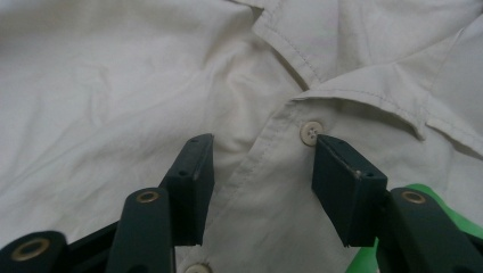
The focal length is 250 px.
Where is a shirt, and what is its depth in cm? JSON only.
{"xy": [131, 76], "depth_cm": 13.8}
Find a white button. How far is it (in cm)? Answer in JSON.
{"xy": [312, 129], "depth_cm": 11.3}
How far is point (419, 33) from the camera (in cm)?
13.0
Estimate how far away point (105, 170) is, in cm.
11.9
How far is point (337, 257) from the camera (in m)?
0.099
